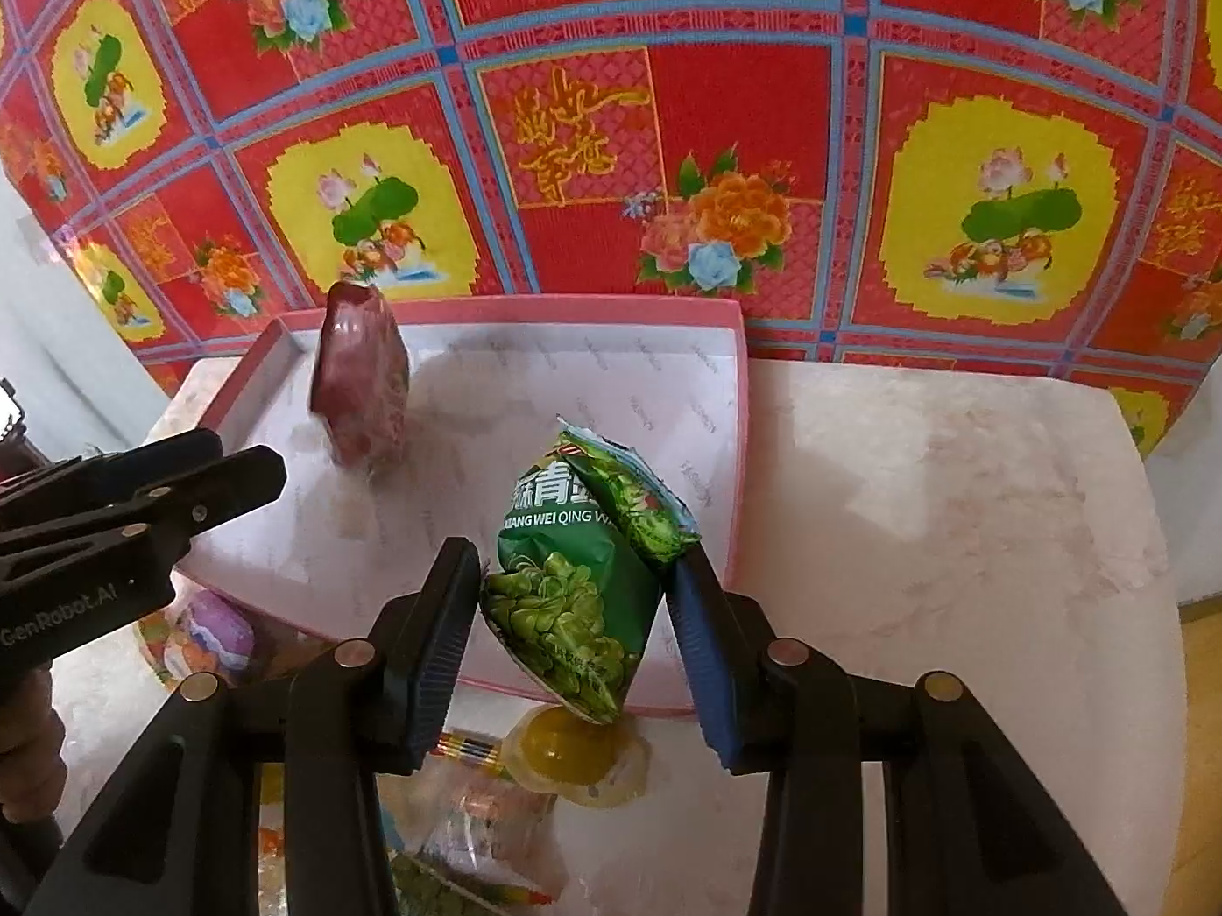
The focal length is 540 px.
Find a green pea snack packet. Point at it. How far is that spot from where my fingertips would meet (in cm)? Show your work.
Where the fingertips would meet: pixel (579, 558), depth ≈ 12.9 cm
Green pea snack packet: pixel (590, 533), depth ≈ 10.1 cm
Ahead = object depth − fingertip depth = 10.1 − 12.9 = -2.8 cm
Right of the fingertips ≈ 0.2 cm
Down from the fingertips ≈ -1.3 cm
Straight-line distance = √(ahead² + right² + down²) = √((-2.8)² + 0.2² + (-1.3)²) = 3.1 cm
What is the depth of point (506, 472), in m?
0.230
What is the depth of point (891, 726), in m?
0.059
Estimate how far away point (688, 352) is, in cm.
25.2
